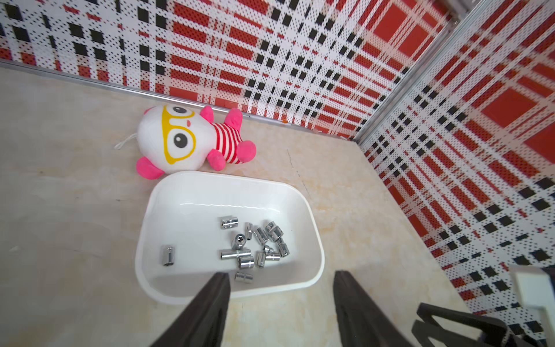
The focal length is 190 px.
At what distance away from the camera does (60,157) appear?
0.29 metres

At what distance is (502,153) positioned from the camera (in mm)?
501

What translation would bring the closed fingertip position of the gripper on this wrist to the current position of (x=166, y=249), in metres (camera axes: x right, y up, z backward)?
(-0.156, -0.050, -0.171)

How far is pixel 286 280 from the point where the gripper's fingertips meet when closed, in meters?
0.25

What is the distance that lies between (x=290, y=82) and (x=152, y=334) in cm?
60.3

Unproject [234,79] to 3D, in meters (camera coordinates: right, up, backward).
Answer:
(-0.128, 0.242, -0.549)

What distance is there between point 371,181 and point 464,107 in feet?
1.07

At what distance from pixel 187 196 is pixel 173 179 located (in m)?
0.05

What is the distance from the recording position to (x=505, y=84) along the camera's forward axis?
0.50m

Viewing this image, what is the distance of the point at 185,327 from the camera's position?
6.1 centimetres

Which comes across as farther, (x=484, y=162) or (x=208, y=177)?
(x=484, y=162)

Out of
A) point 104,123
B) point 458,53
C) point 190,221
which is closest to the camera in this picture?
point 190,221

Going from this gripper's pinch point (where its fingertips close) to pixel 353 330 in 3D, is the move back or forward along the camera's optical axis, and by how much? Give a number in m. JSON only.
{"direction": "back", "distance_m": 0.022}

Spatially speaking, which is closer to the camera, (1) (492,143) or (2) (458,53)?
(1) (492,143)

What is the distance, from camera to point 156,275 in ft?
0.81

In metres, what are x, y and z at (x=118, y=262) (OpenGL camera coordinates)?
(-0.203, -0.107, -0.245)

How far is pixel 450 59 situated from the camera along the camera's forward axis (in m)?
0.61

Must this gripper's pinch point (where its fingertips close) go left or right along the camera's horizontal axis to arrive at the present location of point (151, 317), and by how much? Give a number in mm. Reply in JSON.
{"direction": "left", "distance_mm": 150}

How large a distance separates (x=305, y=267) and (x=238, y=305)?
0.12 meters

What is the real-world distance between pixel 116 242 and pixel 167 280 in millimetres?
83

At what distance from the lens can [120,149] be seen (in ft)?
1.12

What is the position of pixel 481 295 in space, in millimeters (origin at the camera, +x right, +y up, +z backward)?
(532, -307, -515)

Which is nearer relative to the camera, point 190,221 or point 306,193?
point 190,221

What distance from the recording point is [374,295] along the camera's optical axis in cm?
37.9

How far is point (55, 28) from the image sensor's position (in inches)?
14.59

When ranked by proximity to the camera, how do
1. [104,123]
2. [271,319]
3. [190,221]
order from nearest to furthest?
[271,319] < [190,221] < [104,123]

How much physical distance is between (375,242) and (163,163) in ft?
1.57
